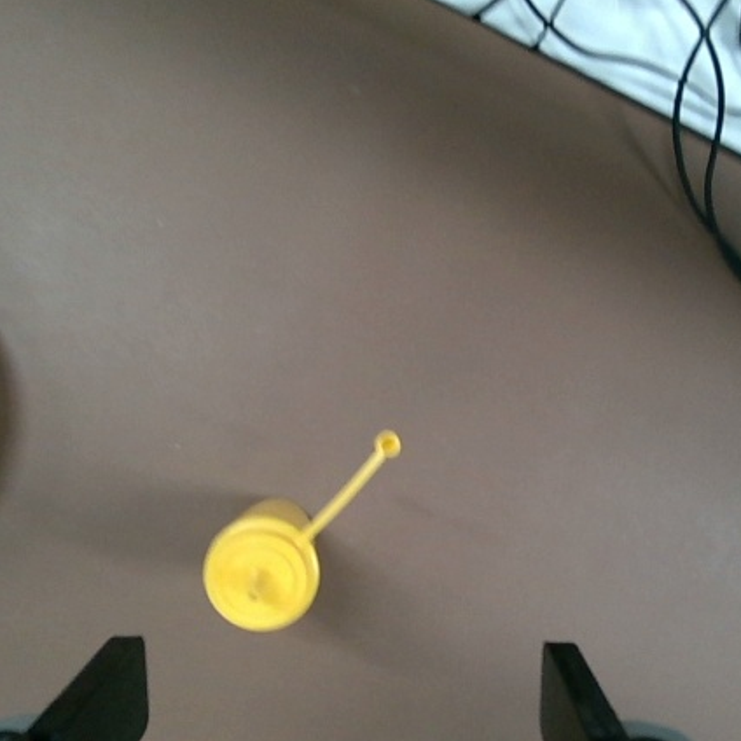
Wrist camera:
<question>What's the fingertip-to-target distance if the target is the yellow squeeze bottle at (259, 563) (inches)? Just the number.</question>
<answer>4.6</answer>
